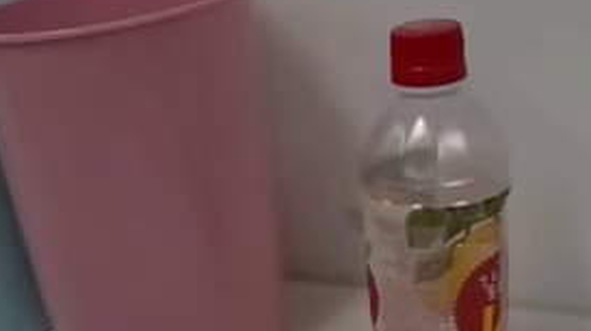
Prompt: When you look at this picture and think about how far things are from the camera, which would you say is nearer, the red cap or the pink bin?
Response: The red cap.

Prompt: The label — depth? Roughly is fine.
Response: 15 inches.

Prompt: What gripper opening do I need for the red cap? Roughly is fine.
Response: 1 inch.

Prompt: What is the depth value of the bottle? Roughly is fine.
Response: 14 inches.

